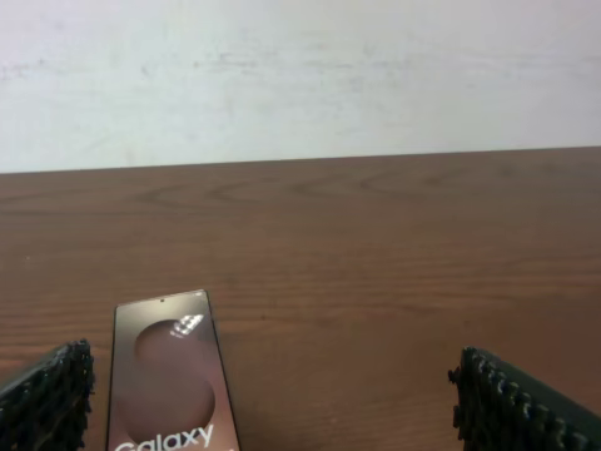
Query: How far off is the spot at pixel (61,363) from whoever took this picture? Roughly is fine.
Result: 3 in.
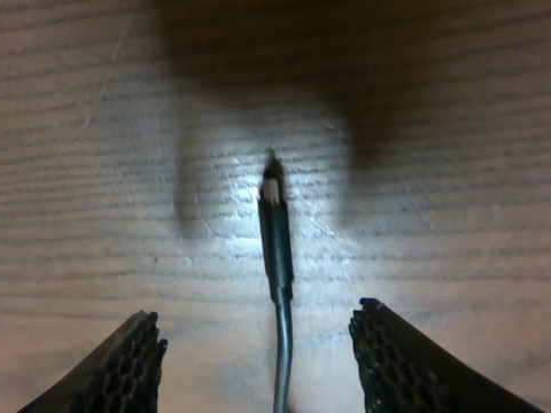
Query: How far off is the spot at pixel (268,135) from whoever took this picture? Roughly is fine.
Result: 4 in.
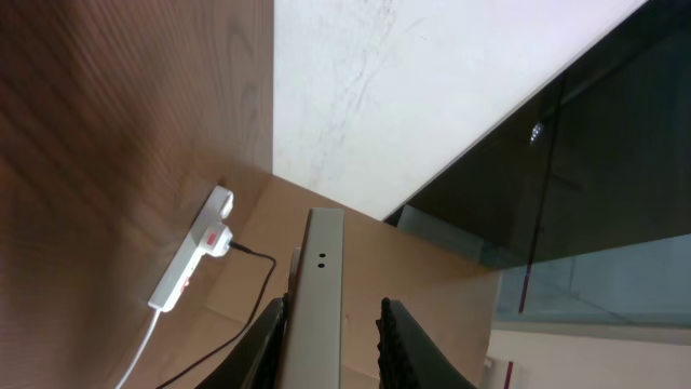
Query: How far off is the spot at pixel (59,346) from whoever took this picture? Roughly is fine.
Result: 13 in.
